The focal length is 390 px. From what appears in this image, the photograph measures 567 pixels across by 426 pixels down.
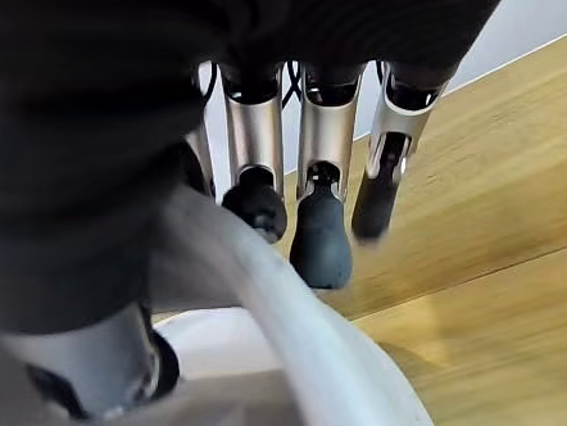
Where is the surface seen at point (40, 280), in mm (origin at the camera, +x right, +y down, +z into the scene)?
(-33, 9, 53)

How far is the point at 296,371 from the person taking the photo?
0.282ft

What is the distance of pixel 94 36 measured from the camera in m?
0.04

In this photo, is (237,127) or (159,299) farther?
(237,127)

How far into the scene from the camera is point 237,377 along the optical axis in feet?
0.42

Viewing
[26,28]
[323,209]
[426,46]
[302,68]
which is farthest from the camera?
[323,209]

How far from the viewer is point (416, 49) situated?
0.231ft

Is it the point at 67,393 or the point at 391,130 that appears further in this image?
the point at 391,130

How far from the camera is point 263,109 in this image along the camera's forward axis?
0.369 feet

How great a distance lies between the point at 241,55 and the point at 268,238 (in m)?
0.06

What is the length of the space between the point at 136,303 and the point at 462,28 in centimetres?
7.4

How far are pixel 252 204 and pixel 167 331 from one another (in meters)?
0.08

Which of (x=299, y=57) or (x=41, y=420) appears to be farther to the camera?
(x=41, y=420)

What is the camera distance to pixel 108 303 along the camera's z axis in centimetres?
6.2

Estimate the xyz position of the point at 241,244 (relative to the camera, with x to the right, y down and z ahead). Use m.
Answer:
(-0.008, 0.006, 0.078)

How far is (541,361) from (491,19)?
6.13 inches

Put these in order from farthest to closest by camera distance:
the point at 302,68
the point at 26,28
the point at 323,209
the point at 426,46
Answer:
the point at 323,209, the point at 302,68, the point at 426,46, the point at 26,28

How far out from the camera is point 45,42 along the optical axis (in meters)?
0.04

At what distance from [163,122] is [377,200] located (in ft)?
0.30

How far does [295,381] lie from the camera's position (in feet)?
0.28

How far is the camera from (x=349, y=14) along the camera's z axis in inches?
2.38

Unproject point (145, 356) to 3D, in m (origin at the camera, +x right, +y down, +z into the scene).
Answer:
(-0.026, 0.027, 0.073)

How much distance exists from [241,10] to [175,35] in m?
0.01
